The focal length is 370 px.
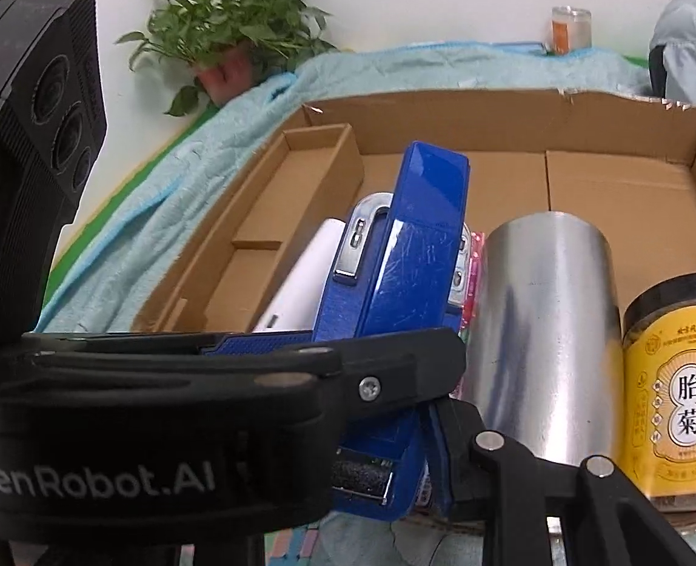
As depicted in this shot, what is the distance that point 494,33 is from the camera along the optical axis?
26.33 inches

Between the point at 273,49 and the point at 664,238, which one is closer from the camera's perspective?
the point at 664,238

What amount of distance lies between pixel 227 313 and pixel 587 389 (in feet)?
0.877

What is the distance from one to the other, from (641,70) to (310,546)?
0.864 meters

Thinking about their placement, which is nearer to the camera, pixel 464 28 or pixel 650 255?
pixel 650 255

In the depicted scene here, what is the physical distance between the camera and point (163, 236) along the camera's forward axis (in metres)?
0.488

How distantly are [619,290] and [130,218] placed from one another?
61.8 centimetres

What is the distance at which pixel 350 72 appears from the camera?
718 millimetres

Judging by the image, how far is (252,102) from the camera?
671 mm

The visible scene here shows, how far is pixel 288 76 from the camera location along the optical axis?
0.701 meters

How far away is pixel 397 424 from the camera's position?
109 mm

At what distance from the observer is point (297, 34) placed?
0.775m

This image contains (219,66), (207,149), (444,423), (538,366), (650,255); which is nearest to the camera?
(444,423)

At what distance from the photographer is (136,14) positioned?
0.639m

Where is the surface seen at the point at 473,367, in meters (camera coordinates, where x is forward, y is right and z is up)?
(0.161, 0.056, -0.039)

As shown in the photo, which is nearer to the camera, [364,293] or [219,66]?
[364,293]

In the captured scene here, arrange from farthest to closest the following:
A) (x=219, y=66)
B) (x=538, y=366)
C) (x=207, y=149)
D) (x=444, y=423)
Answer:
(x=219, y=66)
(x=207, y=149)
(x=538, y=366)
(x=444, y=423)

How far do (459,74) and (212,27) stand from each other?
53.2 cm

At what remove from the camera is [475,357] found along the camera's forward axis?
0.164 m

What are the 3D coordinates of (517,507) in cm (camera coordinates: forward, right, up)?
(6.1, 3.3, -4.6)

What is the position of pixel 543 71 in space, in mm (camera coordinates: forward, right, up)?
(538, 351, 384)

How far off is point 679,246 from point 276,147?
16.68 inches

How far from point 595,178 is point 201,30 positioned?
0.801 meters
